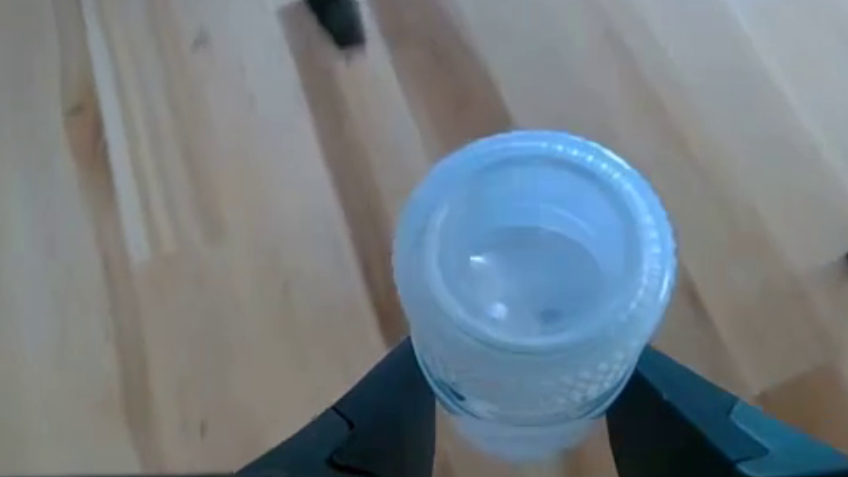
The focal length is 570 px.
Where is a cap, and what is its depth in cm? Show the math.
Location: (474, 403)
Endpoints: (409, 328), (674, 249)
Size in the image = √((674 - 409)² + (328 - 249)²) = 277 px
Real size ≈ 3.5 cm
Depth = focal length · real size / size in the image = 570 · 3.5 / 277 = 7.2 cm
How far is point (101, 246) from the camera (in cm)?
23.0
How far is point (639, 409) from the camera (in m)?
0.083
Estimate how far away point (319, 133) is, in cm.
25.5
